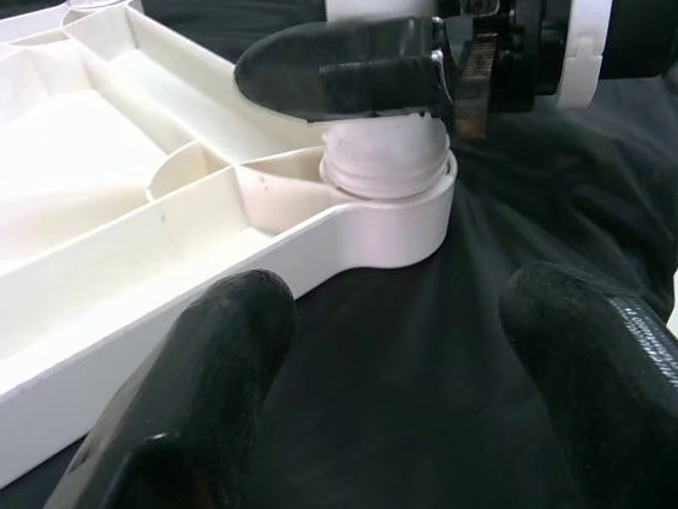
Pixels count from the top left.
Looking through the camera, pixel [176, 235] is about 7.7 inches away.
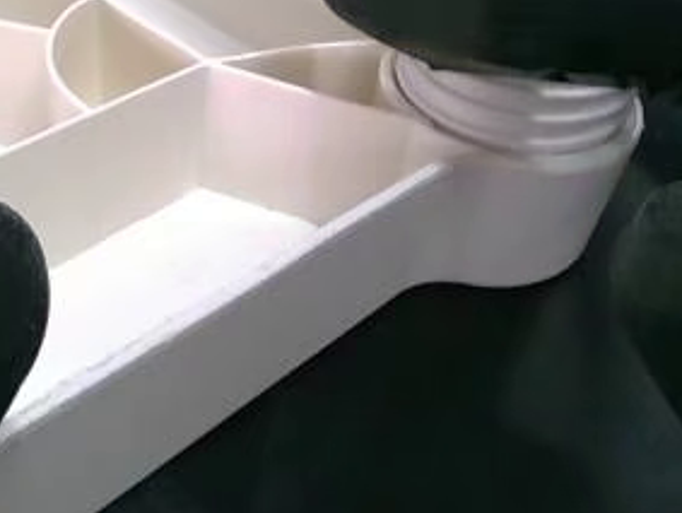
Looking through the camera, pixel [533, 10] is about 5.8 inches away.
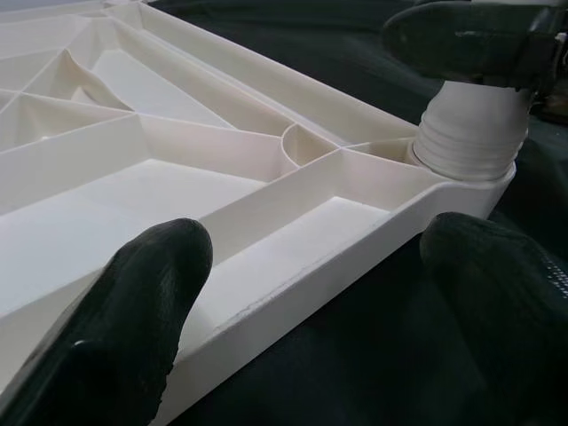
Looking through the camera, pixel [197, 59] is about 12.9 inches away.
